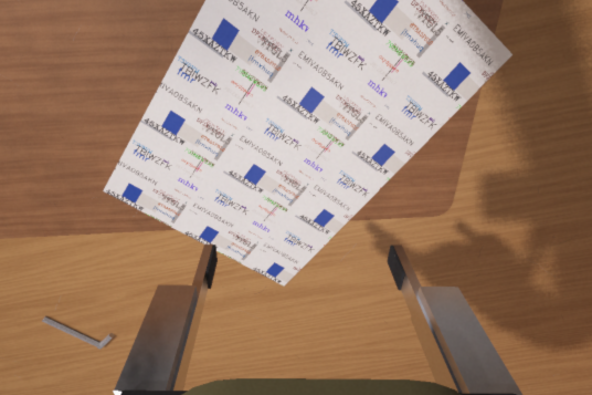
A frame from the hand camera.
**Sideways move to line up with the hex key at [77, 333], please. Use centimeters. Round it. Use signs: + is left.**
25

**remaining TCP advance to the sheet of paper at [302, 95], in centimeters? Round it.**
17

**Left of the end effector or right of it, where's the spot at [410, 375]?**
right

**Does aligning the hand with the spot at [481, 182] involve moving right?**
yep

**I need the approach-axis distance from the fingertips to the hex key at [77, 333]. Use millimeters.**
153

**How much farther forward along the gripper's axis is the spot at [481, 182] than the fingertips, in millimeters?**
172

